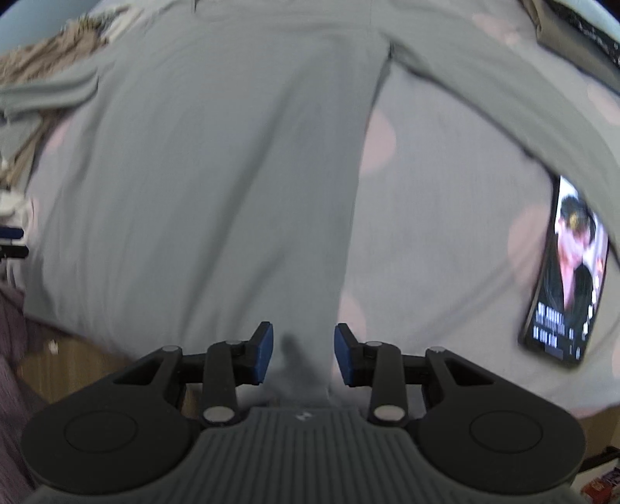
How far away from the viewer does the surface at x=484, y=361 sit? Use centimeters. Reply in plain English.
From the viewpoint of this photo, the surface at x=484, y=361 is 16.9 centimeters away.

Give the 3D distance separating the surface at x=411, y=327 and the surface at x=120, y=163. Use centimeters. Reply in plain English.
Measured in 3D, the distance from the surface at x=411, y=327 to the surface at x=120, y=163 is 32.1 centimeters.

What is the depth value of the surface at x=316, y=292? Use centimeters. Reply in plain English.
The surface at x=316, y=292 sits 19.6 centimeters from the camera.

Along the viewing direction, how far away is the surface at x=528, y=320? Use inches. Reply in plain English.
From the viewpoint of this photo, the surface at x=528, y=320 is 6.4 inches away.

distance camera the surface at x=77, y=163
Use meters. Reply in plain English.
The distance from the camera to the surface at x=77, y=163 is 0.285 meters.

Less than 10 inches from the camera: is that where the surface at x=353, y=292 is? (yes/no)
yes

